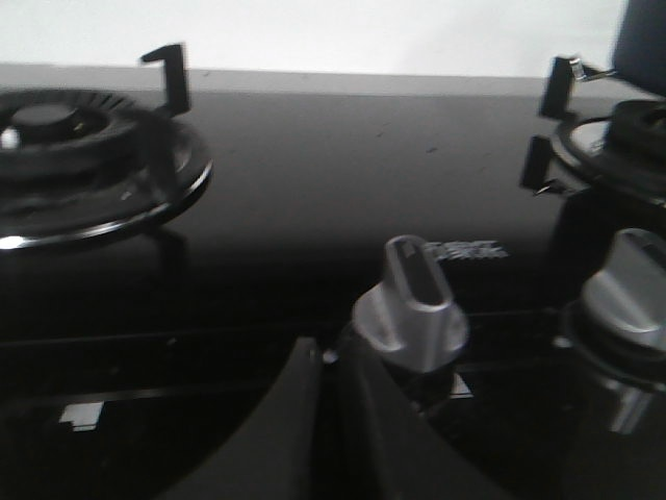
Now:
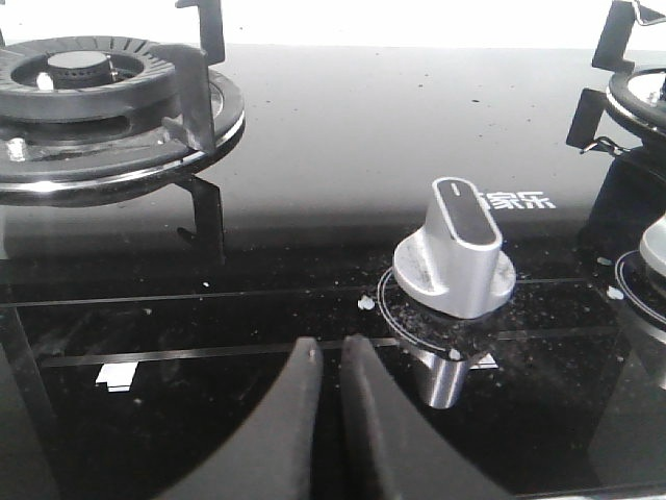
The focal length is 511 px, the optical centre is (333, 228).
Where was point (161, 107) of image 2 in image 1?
[127, 160]
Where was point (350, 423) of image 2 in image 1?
on the gripper
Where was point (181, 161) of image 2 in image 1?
[148, 213]
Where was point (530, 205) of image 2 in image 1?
[484, 254]
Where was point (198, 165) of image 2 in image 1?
[165, 216]
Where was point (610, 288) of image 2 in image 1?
[558, 336]
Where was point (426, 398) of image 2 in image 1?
hidden
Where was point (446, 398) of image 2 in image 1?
hidden
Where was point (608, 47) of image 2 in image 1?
[552, 99]
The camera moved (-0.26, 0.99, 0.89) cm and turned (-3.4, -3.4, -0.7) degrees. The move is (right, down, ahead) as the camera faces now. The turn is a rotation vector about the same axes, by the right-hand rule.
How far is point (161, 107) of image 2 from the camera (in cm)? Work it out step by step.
In image 1: (127, 160)
Lens distortion: small
With the camera's turn undone = (127, 160) rotated by (3.4, 3.4, 0.7) degrees = (161, 128)
Parallax in y = 128 - 107 = 21 px
Pixels from centre = 128 - 228 = -100 px
Depth = (focal length * move down - pixels from centre * move ahead) / parallax = (511 * 0.99 - (-100) * 0.89) / 21 = (505.89 - (-89)) / 21 = 594.89 / 21 = 28.3 cm
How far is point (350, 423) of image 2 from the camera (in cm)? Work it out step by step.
In image 1: it moves with the camera, so can't triangulate
Depth by eye: about 9.3 cm
